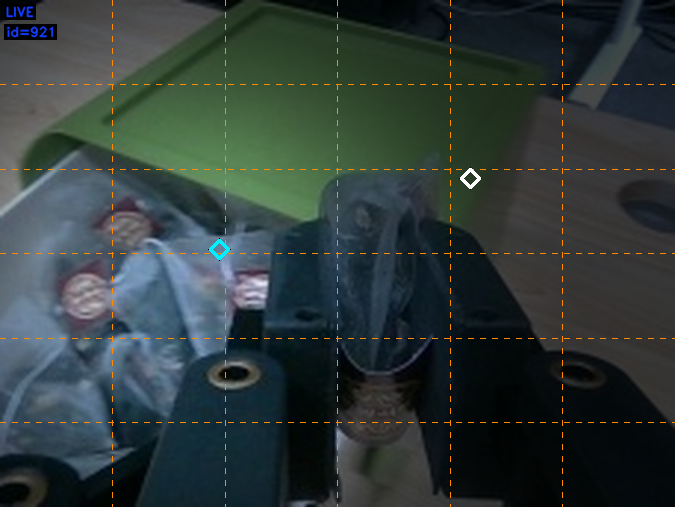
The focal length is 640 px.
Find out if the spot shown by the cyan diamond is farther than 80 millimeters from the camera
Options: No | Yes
Yes
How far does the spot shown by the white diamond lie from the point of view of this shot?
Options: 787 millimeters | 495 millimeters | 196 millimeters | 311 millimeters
196 millimeters
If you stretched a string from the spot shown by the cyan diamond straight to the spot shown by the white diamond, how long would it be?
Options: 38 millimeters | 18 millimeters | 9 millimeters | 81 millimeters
81 millimeters
